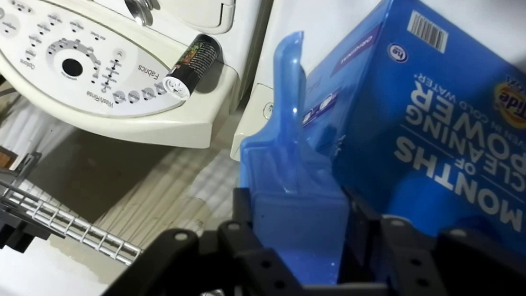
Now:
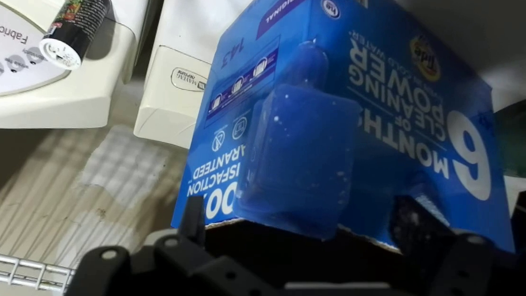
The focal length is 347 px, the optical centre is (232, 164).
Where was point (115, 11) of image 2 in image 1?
[224, 55]
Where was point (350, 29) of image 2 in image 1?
[416, 72]
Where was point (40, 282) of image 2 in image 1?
hidden
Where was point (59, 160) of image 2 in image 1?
[174, 173]
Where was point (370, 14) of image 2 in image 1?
[446, 59]
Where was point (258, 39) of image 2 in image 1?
[331, 77]
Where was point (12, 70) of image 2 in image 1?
[145, 98]
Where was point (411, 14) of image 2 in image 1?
[504, 58]
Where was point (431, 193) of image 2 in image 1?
hidden
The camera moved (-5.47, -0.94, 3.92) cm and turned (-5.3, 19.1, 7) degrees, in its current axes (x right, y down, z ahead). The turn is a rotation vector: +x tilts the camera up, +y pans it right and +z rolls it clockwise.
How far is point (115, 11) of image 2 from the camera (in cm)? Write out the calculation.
Same point in image 1: (224, 55)
Lens distortion: small
With the camera's turn undone = (224, 55) rotated by (5.3, -19.1, -7) degrees = (83, 18)
Shift in x = 83 - 115 = -32 px
Pixels from centre = 83 - 232 = -149 px
Depth = (focal length × move right - pixels from centre × move ahead) / shift = (347 × (-5.47) - (-149) × 3.92) / (-32) = (-1898.09 - (-584.08)) / (-32) = -1314.01 / (-32) = 41.1 cm
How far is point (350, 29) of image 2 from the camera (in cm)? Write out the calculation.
Same point in image 1: (416, 72)
Lens distortion: small
With the camera's turn undone = (416, 72) rotated by (5.3, -19.1, -7) degrees = (276, 34)
Shift in x = 276 - 350 = -74 px
Pixels from centre = 276 - 232 = 44 px
Depth = (focal length × move right - pixels from centre × move ahead) / shift = (347 × (-5.47) - 44 × 3.92) / (-74) = (-1898.09 - 172.48) / (-74) = -2070.57 / (-74) = 28.0 cm
